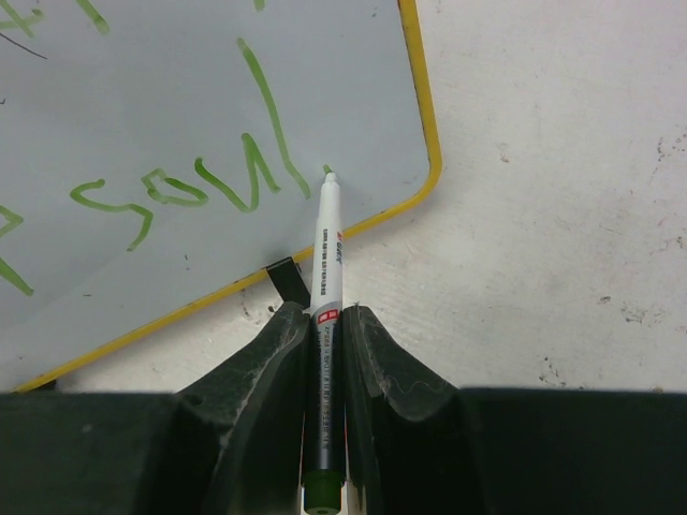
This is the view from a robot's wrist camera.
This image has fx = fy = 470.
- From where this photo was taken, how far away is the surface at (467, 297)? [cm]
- Approximately 23.2 cm.
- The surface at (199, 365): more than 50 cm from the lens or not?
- No.
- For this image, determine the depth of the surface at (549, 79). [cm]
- Around 25.8 cm.
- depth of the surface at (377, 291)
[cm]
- 23.8 cm from the camera.
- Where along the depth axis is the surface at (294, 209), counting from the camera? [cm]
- Maybe 20.0 cm.
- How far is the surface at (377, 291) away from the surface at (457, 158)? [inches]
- It's about 3.3 in.
